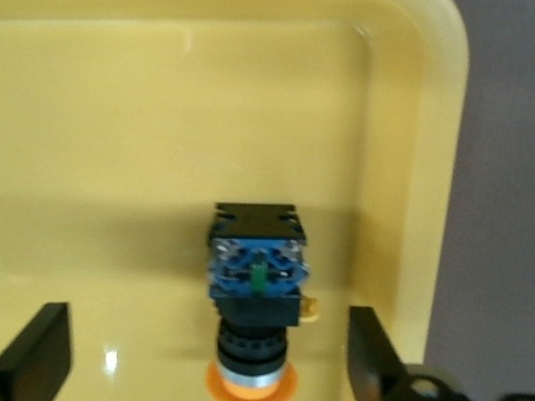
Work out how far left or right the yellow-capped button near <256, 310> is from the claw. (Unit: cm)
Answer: 1.4 cm right
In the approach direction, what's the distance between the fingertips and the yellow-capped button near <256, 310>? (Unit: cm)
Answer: 1.8 cm
